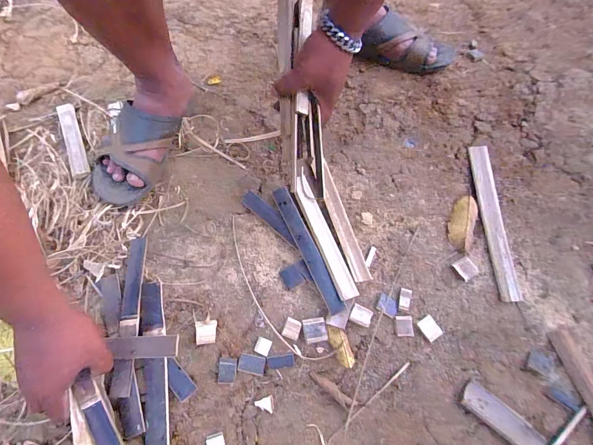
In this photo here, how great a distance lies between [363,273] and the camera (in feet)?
1.577

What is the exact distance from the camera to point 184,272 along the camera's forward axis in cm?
47.5

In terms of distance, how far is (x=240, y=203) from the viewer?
53.2 cm

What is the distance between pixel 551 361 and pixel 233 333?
0.439 metres

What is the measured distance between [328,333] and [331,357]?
0.031 m

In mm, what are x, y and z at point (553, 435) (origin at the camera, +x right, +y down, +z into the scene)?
(326, 272, 433)

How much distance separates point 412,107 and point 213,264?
45.7 centimetres

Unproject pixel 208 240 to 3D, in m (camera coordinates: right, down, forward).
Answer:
(-0.139, 0.029, 0.500)

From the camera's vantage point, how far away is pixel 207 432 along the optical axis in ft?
1.295

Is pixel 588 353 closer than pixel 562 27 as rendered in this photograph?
Yes

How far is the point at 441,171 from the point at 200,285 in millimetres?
443

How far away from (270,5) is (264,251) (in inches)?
25.16

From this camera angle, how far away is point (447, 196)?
0.564 metres

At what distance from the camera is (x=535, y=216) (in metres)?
0.565

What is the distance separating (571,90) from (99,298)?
3.019 feet

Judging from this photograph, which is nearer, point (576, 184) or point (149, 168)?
point (149, 168)

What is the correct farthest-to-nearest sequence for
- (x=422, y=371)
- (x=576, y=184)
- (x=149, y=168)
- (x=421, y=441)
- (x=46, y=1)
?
(x=46, y=1), (x=576, y=184), (x=149, y=168), (x=422, y=371), (x=421, y=441)

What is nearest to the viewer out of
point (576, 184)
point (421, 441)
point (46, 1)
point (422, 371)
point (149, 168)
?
point (421, 441)

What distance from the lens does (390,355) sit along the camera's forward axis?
45.7 centimetres

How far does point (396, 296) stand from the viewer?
486 mm

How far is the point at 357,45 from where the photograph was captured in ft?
1.343

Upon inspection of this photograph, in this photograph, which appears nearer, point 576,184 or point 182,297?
point 182,297

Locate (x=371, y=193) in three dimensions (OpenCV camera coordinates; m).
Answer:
(0.122, -0.047, 0.553)
